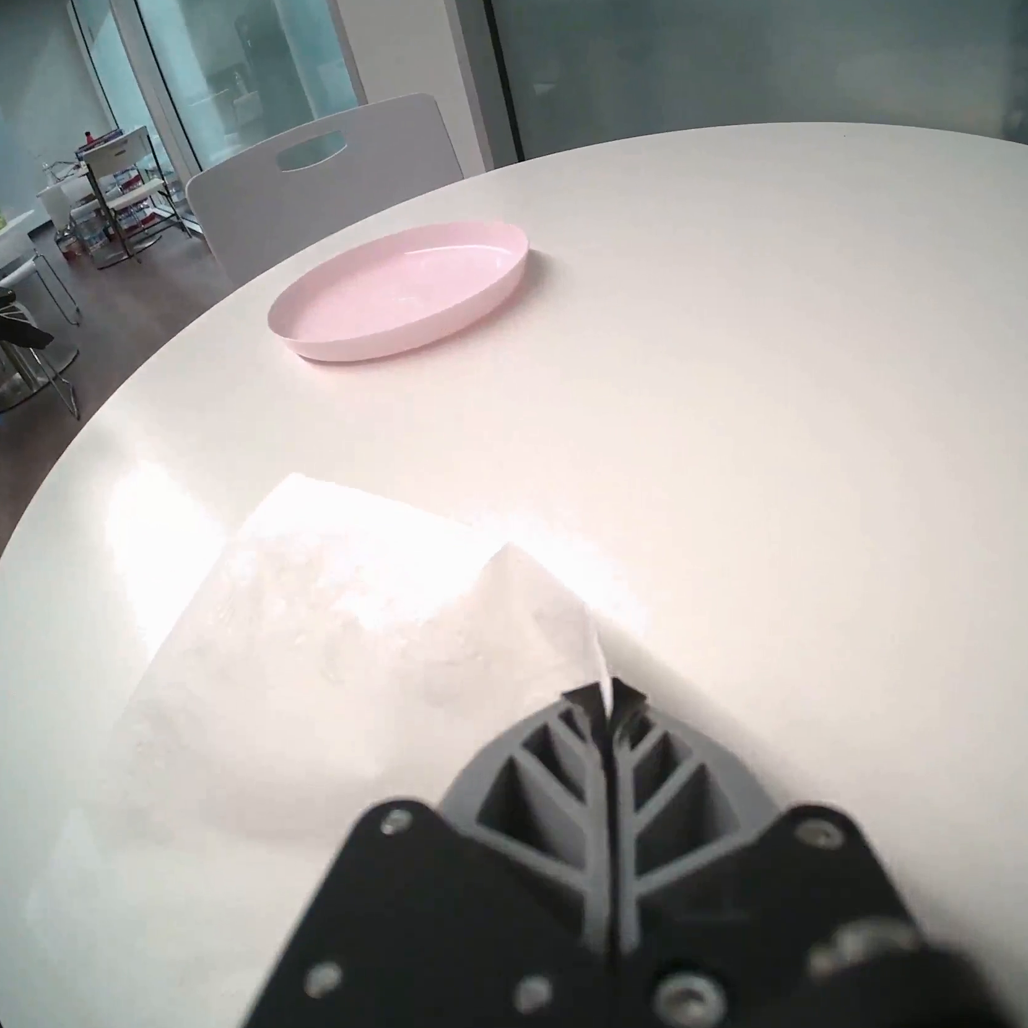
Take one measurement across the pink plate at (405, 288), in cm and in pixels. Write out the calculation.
Actual size ≈ 18.3 cm
Edge pixels: (274, 332), (527, 251)
Size in pixels = √((527 − 274)² + (332 − 251)²) = 266 px
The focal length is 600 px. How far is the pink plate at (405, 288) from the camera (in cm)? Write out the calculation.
Distance = focal length × actual size / size in pixels = 600 × 18.3 / 266 = 41.3 cm
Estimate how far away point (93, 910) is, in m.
0.149
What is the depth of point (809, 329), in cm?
30.5
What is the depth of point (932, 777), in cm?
14.8
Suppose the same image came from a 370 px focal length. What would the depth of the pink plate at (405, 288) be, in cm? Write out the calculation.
Distance = focal length × actual size / size in pixels = 370 × 18.3 / 266 = 25.5 cm
